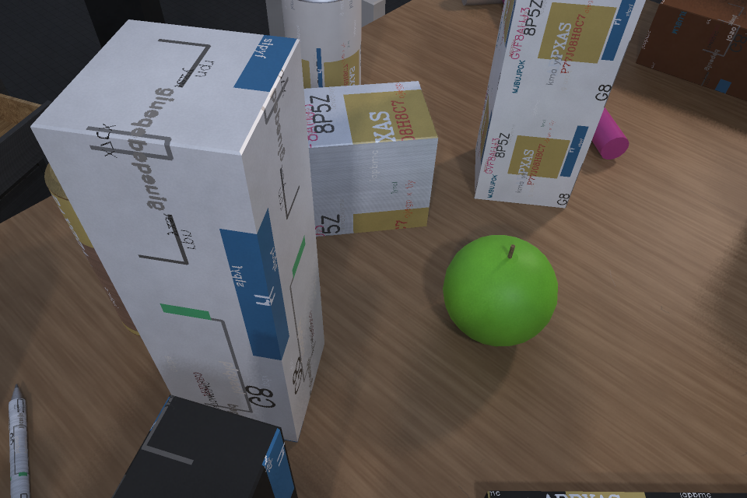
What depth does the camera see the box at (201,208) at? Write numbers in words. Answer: Twenty centimetres
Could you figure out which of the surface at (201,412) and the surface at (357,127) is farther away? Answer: The surface at (357,127)
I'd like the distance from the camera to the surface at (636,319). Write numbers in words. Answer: Forty centimetres
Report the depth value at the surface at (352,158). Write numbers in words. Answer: Thirty-nine centimetres
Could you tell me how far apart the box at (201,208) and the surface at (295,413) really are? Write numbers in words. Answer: Sixteen centimetres
